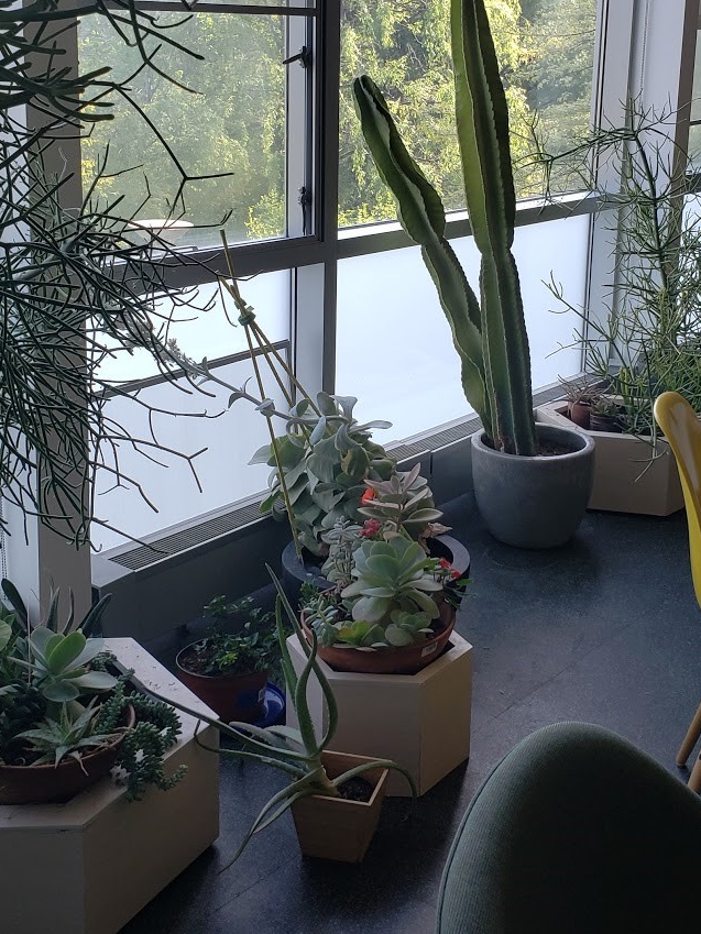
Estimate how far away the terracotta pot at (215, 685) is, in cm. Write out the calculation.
Edge pixels: (175, 660), (262, 703)
True size: about 20.8 cm
Size in the image = sqrt((262 - 175)^2 + (703 - 660)^2) = 97 px
Focal length: about 1270 px
Distance = focal length * true size / size in the image = 1270 * 20.8 / 97 = 272.3 cm
